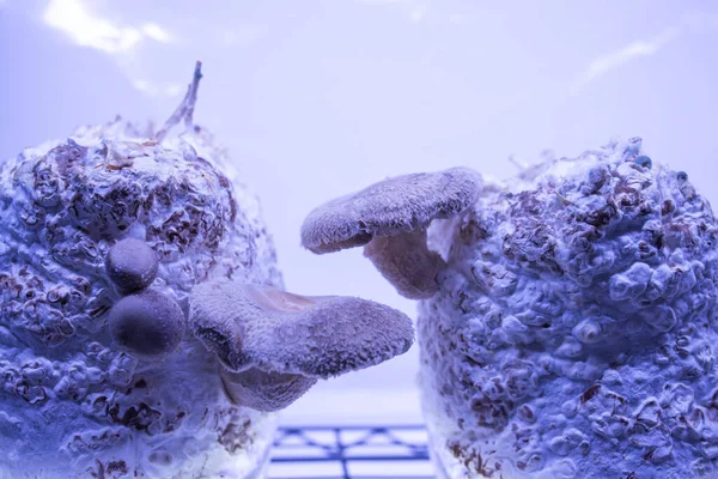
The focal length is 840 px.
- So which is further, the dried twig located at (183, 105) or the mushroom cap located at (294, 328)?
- The dried twig.
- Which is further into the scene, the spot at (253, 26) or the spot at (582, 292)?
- The spot at (253, 26).
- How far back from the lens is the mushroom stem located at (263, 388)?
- 30.3 centimetres.
